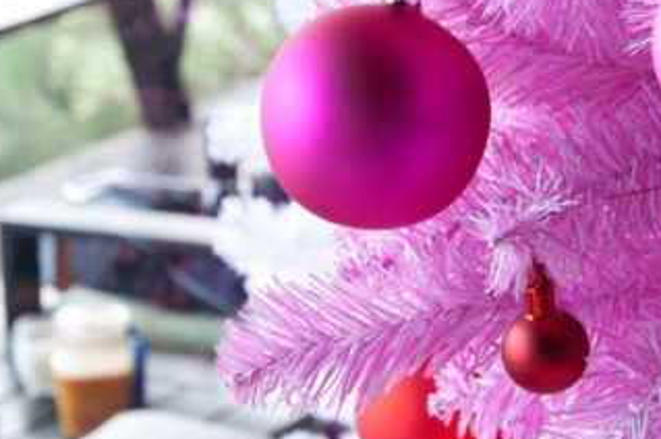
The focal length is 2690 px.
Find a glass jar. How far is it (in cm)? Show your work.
Pixel: (90, 361)
Edges: (81, 437), (94, 295)
Size in the image = √((94 - 81)² + (437 - 295)²) = 143 px
Physical size ≈ 9.7 cm
Distance = focal length · physical size / size in the image = 2690 · 9.7 / 143 = 182.5 cm
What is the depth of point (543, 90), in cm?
96.0
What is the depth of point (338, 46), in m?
0.88
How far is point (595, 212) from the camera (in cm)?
92.4
